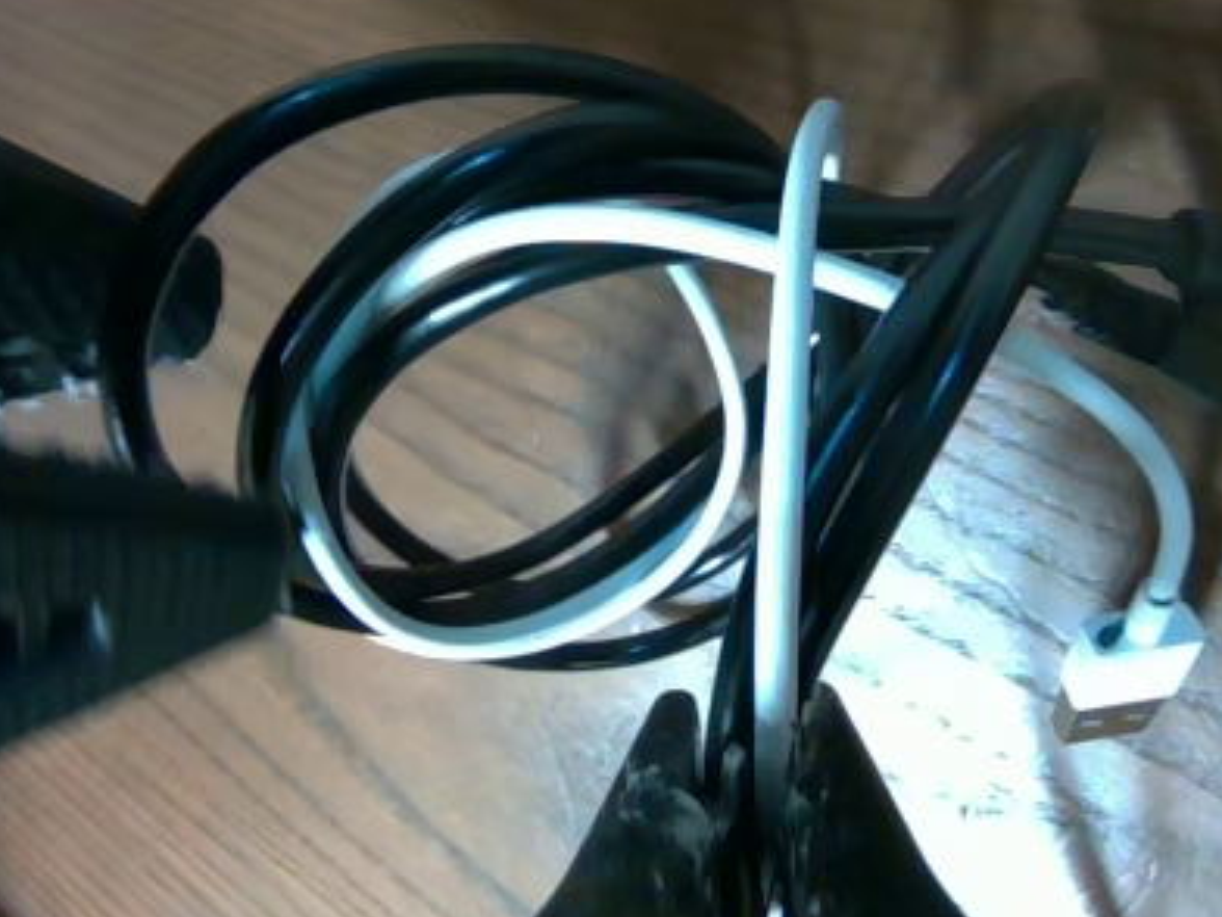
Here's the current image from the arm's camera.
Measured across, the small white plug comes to 1.6 cm.
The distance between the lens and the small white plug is 13.2 cm.
